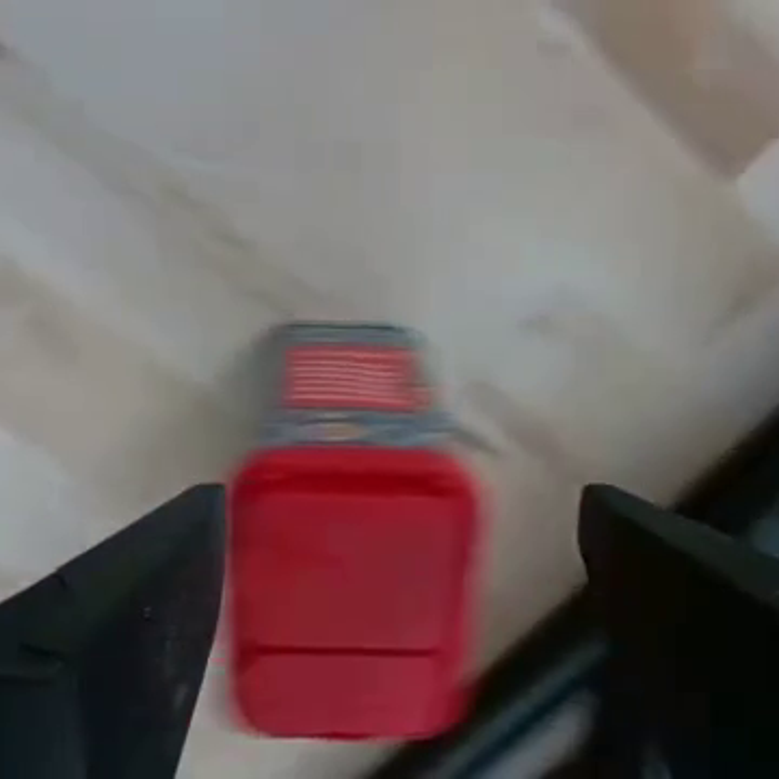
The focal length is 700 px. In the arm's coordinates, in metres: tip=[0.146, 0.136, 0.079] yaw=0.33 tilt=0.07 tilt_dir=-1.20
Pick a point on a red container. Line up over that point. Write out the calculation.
Red container: pixel (351, 585)
Spot straight below the gripper: (400, 445)
Gap right in the picture ≈ -0.009 m
Gap up in the picture ≈ -0.024 m
Picture right, in the arm's axes = (cos(yaw), sin(yaw)) = (cos(0.33), sin(0.33)) = (0.946, 0.324)
Picture up, in the arm's axes = (-sin(yaw), cos(yaw)) = (-0.324, 0.946)
Move = gap right × picture right + gap up × picture up = -0.009 × (0.946, 0.324) + (-0.024) × (-0.324, 0.946) = (-0.001, -0.026) m
Target = tip + move = (0.146, 0.136) + (-0.001, -0.026) = (0.145, 0.110) m
Length of the move = √((-0.001)² + (-0.026)²) = 0.026 m
Already lined up (within 0.02 m)? 0.026 ≥ 0.02, so no
